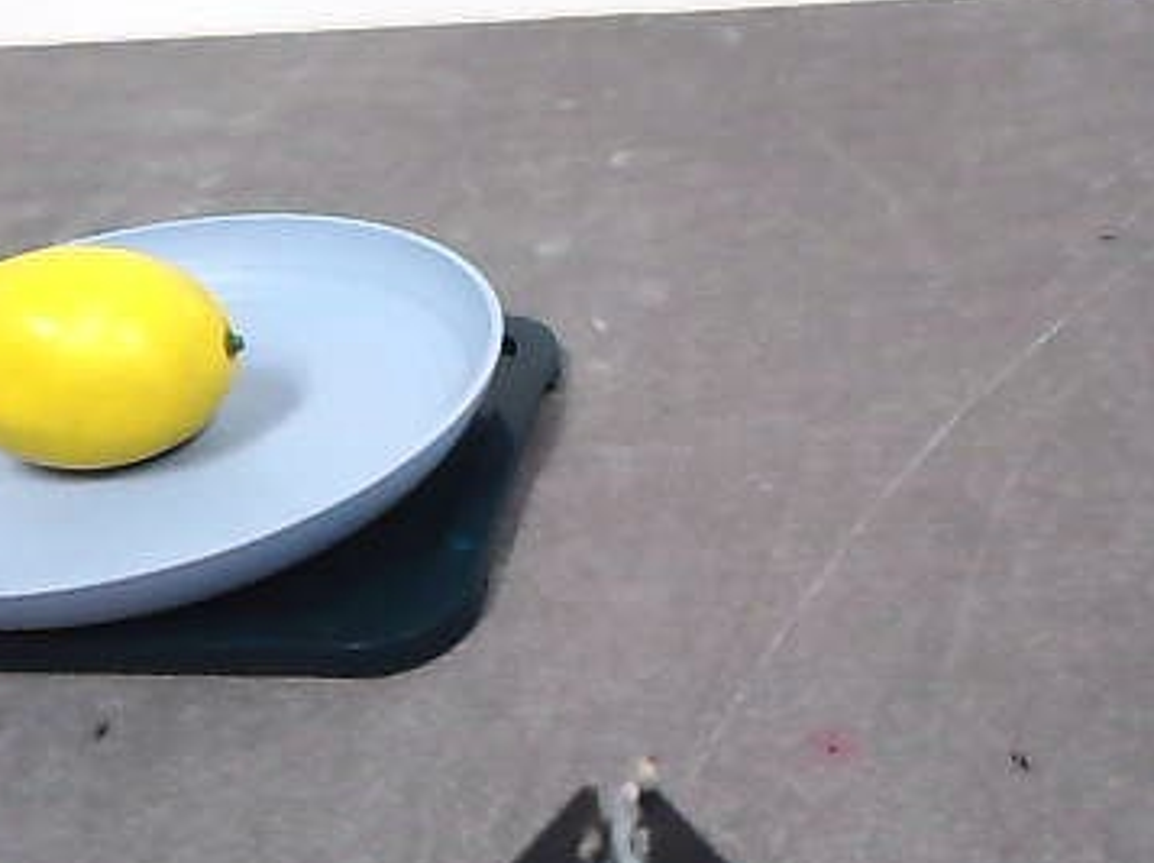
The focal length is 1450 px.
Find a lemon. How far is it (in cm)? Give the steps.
Pixel: (85, 357)
Edges: (84, 247), (84, 467)
Size in the image = 467 − 247 = 220 px
Real size ≈ 5.6 cm
Distance = focal length × real size ÷ size in the image = 1450 × 5.6 ÷ 220 = 36.9 cm
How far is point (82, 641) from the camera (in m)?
0.34
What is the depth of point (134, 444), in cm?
37.5
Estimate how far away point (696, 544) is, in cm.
36.1
